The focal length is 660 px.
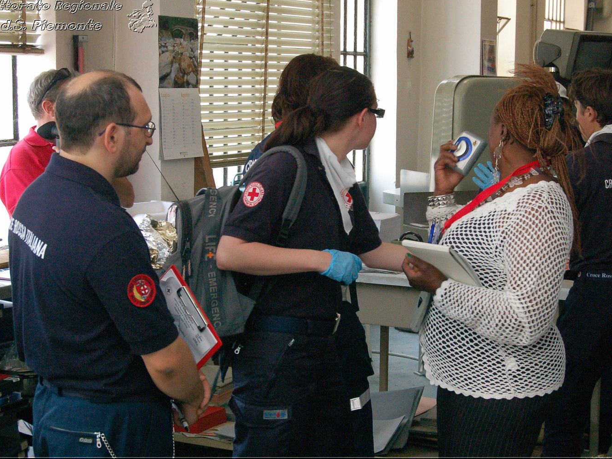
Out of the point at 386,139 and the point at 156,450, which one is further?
the point at 386,139

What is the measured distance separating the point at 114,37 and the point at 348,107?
2.27 metres

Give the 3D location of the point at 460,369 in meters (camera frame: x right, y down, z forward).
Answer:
(0.40, 0.37, 1.70)

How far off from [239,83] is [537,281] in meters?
3.46

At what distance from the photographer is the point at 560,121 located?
5.67 ft

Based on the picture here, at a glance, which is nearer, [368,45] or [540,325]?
[540,325]

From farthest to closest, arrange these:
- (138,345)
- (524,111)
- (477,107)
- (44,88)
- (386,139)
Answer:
(386,139) > (477,107) > (44,88) > (524,111) > (138,345)

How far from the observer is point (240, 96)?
4.73 metres

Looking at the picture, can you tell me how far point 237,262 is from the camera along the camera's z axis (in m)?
1.73

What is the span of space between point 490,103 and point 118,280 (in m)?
2.48

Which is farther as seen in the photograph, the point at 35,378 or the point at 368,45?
the point at 368,45

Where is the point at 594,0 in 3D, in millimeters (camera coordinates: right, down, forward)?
(4610, -3658, 10416)

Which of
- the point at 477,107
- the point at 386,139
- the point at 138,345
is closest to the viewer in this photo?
the point at 138,345

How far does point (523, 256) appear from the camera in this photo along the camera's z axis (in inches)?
62.1

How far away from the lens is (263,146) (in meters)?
2.00

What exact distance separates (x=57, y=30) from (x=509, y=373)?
9.40 feet

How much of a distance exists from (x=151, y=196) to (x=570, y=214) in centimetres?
260

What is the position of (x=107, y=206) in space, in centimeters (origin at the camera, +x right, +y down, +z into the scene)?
(-41, -5, 138)

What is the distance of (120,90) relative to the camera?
1440 mm

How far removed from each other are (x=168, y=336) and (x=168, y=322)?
29 mm

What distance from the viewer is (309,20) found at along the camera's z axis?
531cm

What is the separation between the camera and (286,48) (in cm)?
513

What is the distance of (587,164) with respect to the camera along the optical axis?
9.13ft
